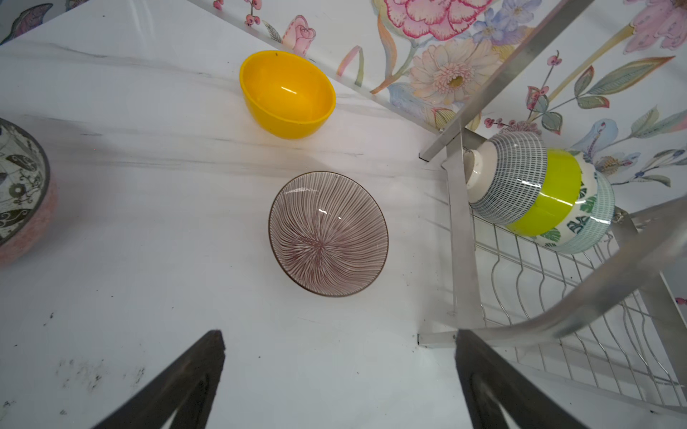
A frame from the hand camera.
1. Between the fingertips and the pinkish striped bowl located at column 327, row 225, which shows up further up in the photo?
In the photo, the pinkish striped bowl located at column 327, row 225 appears further up.
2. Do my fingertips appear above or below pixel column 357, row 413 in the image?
The fingertips appear above pixel column 357, row 413 in the image.
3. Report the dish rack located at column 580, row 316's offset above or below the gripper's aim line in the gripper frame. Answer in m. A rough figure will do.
It's 0.03 m down in the gripper's frame.
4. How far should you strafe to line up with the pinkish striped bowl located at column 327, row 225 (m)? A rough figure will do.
Something like 0.01 m left.
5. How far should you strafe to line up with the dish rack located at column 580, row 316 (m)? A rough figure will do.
Something like 0.15 m right.
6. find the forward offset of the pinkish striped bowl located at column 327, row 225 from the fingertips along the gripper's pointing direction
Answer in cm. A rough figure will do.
I'd say 17 cm.
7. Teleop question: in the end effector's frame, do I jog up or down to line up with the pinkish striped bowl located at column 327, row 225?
It's down in the gripper's frame.
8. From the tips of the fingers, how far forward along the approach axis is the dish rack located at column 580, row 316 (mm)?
39 mm along the approach axis.
